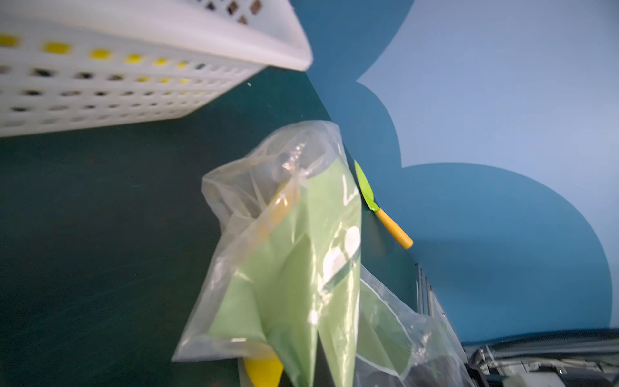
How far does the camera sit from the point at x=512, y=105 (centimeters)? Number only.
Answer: 37.5
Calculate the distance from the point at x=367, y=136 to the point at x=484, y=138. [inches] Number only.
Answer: 8.4
